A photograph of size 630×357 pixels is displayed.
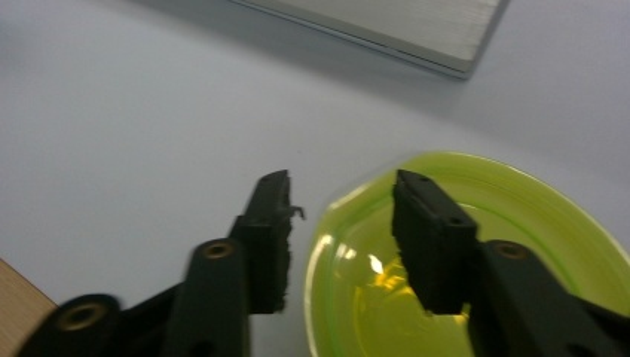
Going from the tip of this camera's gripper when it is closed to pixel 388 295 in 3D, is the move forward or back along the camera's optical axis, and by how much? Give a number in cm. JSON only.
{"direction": "forward", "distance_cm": 4.5}

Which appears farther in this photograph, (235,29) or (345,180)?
(235,29)

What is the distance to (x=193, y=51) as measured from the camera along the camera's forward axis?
0.844 ft

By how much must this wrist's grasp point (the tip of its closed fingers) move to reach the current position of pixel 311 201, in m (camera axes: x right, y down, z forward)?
(-0.010, 0.005, 0.077)

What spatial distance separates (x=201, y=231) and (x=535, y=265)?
162mm

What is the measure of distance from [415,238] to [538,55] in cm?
23.6

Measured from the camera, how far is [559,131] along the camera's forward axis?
0.681 feet

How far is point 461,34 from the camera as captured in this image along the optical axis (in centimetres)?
23.0

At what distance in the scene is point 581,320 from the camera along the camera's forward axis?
2.03 inches

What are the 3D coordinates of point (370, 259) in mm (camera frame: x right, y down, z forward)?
(29, 41, 166)

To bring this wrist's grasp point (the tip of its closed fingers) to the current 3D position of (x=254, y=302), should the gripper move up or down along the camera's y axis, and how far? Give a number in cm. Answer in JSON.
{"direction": "down", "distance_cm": 2.1}

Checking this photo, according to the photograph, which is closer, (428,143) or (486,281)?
(486,281)

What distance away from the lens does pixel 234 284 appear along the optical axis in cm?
6.0

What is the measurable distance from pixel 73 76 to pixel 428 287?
29.7cm

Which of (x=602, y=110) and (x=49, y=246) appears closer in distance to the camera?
(x=49, y=246)

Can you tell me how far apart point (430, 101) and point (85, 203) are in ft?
0.76

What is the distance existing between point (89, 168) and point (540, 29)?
0.35 meters

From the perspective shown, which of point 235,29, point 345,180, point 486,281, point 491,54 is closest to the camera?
point 486,281

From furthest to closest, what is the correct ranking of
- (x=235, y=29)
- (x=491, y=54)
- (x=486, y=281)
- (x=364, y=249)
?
(x=235, y=29) > (x=491, y=54) > (x=364, y=249) > (x=486, y=281)

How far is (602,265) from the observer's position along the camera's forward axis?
0.16 meters

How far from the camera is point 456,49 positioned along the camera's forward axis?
0.22 m

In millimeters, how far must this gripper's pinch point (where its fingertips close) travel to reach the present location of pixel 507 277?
59

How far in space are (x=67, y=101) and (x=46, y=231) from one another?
0.341 ft

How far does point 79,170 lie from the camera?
0.21 meters

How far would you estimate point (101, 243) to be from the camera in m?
0.18

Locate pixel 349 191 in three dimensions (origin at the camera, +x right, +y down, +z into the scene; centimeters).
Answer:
(2.1, 0.7, 19.1)

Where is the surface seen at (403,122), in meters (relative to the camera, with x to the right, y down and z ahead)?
(0.059, -0.037, 0.213)
